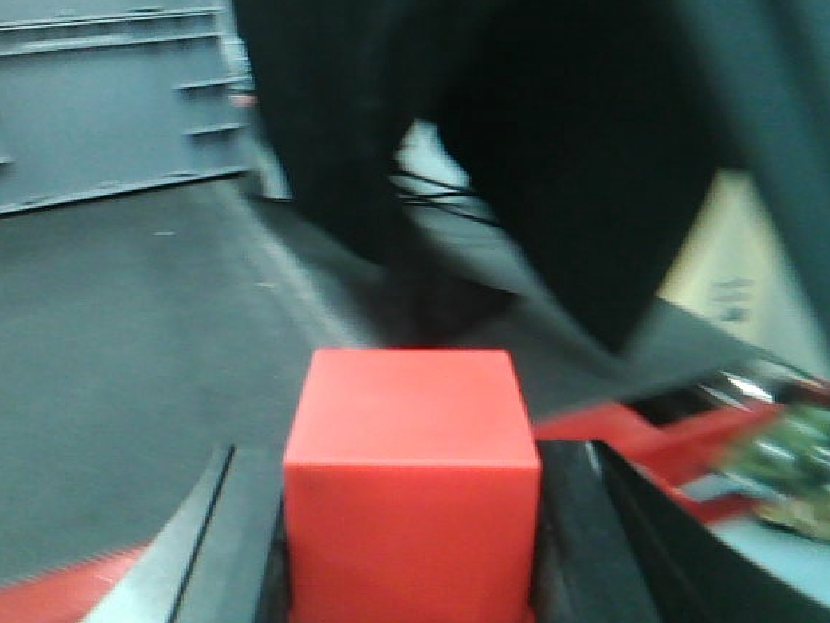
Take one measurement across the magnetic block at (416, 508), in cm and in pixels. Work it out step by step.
Physical span ~ 3.3 cm
Edge pixels: (285, 508), (539, 508)
Span in the image = 539 - 285 = 254 px
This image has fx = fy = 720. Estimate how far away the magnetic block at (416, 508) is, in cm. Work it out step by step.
Distance from the camera = focal length * physical span / span in the image = 720 * 3.3 / 254 = 9.4 cm
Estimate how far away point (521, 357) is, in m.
0.618
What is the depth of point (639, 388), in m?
0.568
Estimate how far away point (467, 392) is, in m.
0.110
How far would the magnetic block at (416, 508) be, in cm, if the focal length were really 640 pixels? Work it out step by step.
Distance from the camera = focal length * physical span / span in the image = 640 * 3.3 / 254 = 8.3 cm
